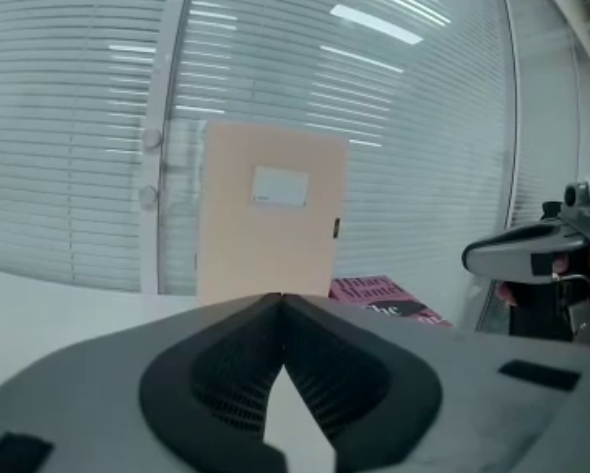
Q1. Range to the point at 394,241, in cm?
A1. 60.2

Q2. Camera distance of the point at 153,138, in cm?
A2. 34.1

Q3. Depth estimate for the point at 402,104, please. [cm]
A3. 49.8

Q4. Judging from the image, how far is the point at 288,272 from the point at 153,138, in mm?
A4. 319

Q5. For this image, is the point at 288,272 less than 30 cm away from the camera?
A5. no

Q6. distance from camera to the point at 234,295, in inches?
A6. 16.2

